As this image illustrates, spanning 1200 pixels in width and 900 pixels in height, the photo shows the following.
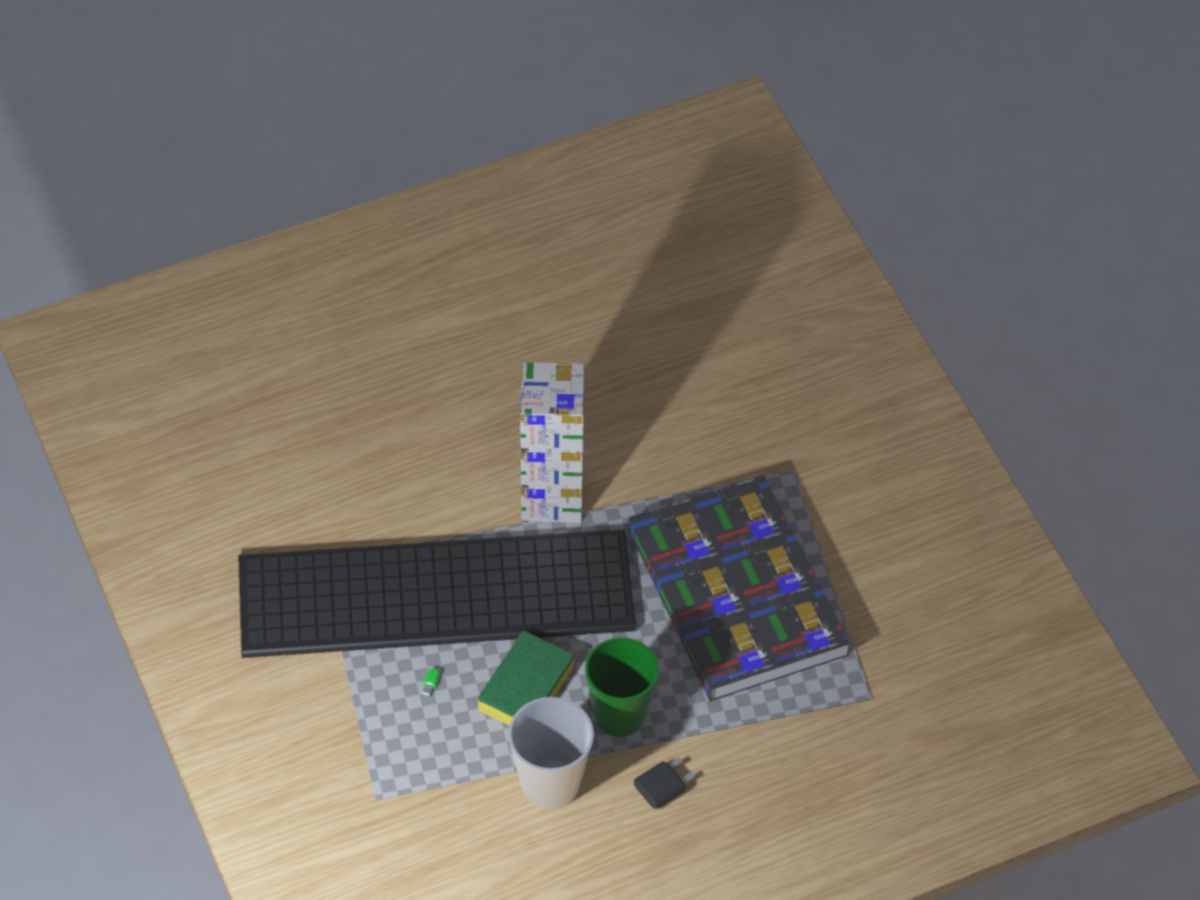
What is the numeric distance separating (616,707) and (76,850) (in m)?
1.032

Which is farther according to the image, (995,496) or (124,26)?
(124,26)

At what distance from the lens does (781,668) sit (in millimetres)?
3472

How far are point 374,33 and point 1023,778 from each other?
6.504 ft

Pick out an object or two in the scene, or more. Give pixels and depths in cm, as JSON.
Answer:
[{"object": "cup", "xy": [621, 684], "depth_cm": 345.3}, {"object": "keyboard", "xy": [434, 593], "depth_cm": 352.1}]

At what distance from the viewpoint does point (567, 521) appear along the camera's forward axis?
3597mm

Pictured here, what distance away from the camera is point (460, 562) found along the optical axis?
139.59 inches

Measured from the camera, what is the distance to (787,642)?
3482 millimetres

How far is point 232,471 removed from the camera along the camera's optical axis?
3636mm

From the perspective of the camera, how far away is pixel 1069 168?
479.2cm

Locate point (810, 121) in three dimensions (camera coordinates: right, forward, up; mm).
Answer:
(320, 4839, 500)

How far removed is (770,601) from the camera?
351.3 centimetres

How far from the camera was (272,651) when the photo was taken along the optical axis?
3.480 m

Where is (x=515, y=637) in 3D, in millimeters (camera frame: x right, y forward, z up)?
(-93, 3502, -206)

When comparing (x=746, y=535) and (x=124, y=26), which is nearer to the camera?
(x=746, y=535)

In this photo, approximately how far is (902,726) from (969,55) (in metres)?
1.745

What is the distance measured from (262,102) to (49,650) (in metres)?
1.008
